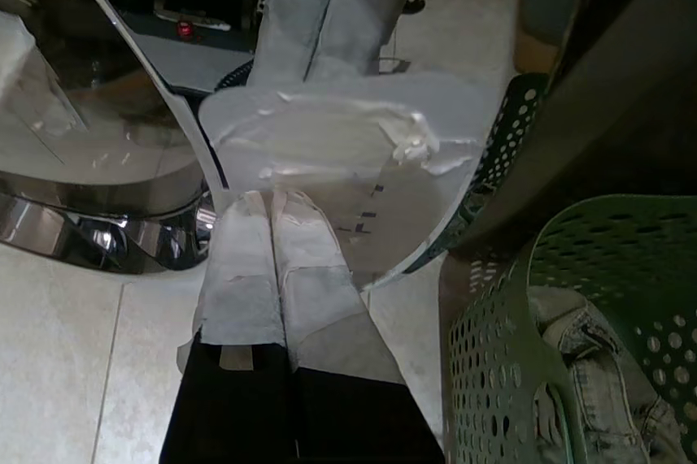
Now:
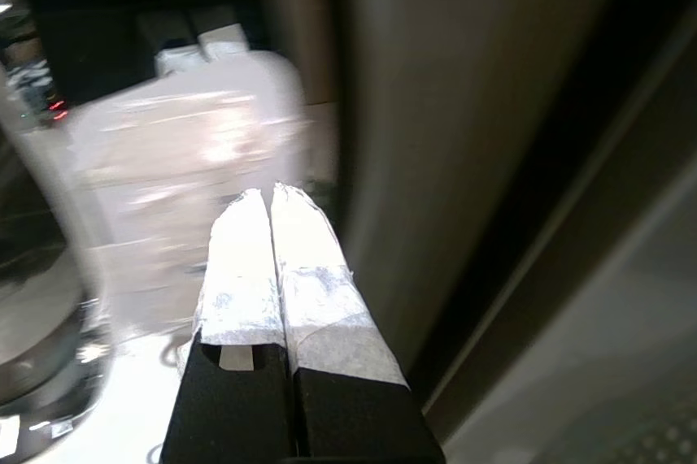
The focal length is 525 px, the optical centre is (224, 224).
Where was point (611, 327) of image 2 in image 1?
out of view
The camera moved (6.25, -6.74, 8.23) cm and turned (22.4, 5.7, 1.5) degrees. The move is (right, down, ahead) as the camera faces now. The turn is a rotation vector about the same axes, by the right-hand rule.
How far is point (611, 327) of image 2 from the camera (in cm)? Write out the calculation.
Same point in image 1: out of view, so can't triangulate
Estimated depth ≈ 17.4 cm
